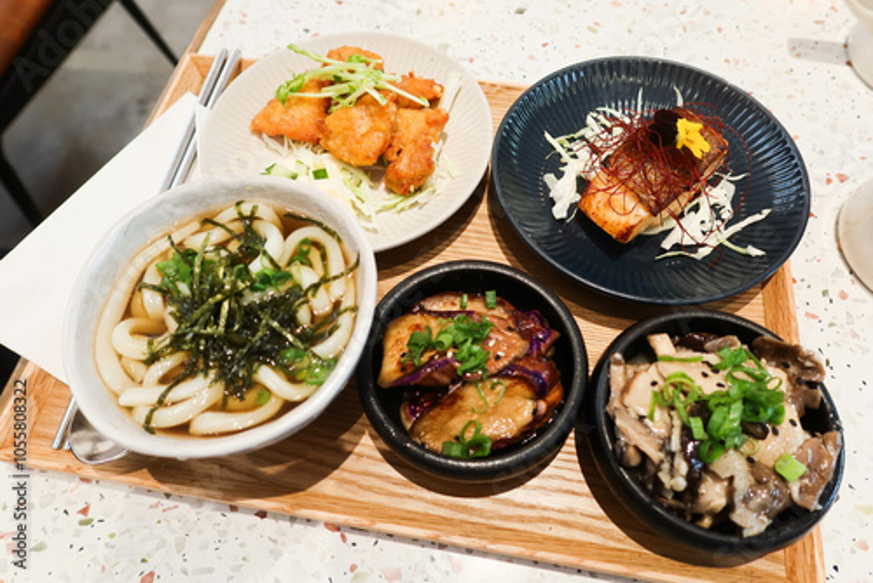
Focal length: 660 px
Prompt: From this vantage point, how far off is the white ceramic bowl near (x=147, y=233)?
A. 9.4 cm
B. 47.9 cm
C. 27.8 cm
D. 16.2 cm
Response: C

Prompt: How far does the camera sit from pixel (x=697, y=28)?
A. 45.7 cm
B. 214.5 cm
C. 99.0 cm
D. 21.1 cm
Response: A

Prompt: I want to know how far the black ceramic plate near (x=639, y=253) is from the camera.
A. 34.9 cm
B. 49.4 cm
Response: A

